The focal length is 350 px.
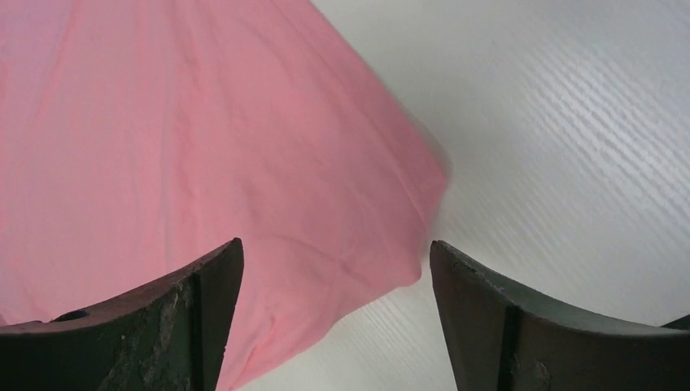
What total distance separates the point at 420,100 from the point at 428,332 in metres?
0.141

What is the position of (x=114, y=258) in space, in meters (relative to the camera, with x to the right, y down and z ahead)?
(-0.224, 0.059, 0.338)

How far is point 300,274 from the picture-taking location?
0.249 m

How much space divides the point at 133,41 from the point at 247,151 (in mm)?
136

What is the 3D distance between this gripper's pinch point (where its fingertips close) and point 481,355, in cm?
7.1

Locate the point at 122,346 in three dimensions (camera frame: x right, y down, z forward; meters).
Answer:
(-0.042, 0.028, 0.066)

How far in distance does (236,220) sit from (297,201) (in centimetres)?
5.8

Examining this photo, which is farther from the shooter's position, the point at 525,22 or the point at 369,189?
the point at 369,189

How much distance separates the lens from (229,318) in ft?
0.422

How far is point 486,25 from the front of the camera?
0.175 metres

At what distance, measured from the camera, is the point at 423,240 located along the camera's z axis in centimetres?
20.5

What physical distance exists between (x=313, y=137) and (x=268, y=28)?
75 millimetres

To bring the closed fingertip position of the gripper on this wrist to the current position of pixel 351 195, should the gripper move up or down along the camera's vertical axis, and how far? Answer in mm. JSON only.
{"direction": "up", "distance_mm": 22}

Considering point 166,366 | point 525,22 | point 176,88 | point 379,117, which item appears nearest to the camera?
point 166,366

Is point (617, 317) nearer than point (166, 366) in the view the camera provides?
No

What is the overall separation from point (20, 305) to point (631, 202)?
620 millimetres

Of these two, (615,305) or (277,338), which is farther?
(277,338)

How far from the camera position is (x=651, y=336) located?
0.044 m

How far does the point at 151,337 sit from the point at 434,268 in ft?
0.337

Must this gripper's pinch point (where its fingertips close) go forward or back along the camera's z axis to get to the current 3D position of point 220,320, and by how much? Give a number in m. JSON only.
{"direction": "back", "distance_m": 0.030}

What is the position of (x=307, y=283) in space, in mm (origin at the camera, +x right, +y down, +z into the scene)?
(-26, 60, 248)

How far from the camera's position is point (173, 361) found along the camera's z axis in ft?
0.282

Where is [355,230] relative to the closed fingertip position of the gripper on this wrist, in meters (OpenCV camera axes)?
(0.010, 0.000, 0.074)

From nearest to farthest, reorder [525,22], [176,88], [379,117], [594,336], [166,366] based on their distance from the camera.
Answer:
[594,336] < [166,366] < [525,22] < [379,117] < [176,88]

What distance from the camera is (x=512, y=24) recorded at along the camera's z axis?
170 millimetres

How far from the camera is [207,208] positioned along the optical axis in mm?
275

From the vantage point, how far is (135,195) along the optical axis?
0.307 meters
